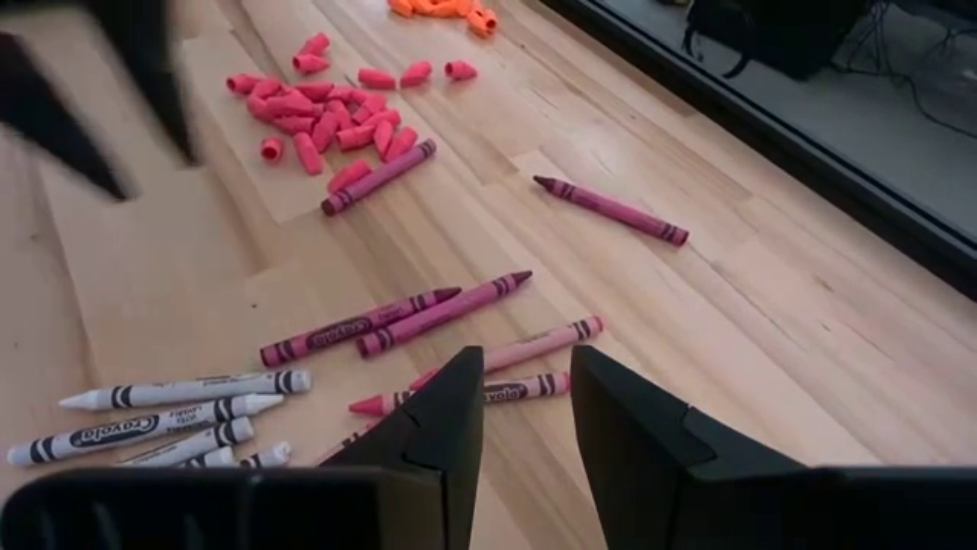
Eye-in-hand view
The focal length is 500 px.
- side shift to align with the pink crayon located at (496, 289): left 0.006 meters
- depth at the pink crayon located at (496, 289): 0.235 meters
